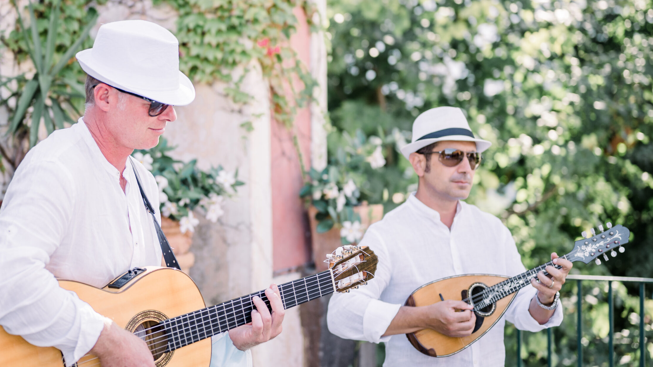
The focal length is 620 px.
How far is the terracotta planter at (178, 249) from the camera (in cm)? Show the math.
Edges: (161, 216), (189, 273)
Real size ≈ 37.0 cm
Size in pixels = √((189 − 161)² + (273 − 216)²) = 64 px
Distance = focal length × real size / size in pixels = 620 × 37.0 / 64 = 358.4 cm
